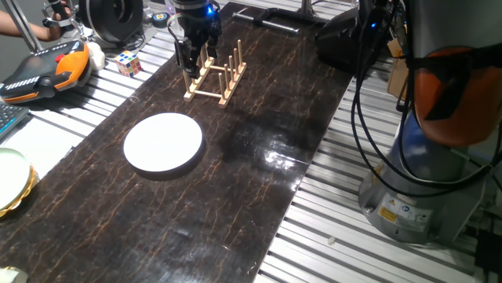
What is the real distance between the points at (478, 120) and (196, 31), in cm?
52.4
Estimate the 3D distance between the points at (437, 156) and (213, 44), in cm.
52.5
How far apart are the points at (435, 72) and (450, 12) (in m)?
0.08
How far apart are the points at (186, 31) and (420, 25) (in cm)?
43.6
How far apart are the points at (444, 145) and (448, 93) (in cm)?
7.7
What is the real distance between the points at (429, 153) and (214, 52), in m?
0.52
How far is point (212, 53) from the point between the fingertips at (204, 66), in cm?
4.3
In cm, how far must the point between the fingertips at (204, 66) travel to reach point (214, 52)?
4.4
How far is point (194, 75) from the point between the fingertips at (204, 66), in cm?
4.9
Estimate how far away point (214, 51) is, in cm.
84.0
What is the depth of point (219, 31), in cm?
81.5
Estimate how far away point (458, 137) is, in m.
0.49
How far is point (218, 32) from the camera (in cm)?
81.9
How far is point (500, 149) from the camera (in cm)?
49.3
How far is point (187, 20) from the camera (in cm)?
70.4
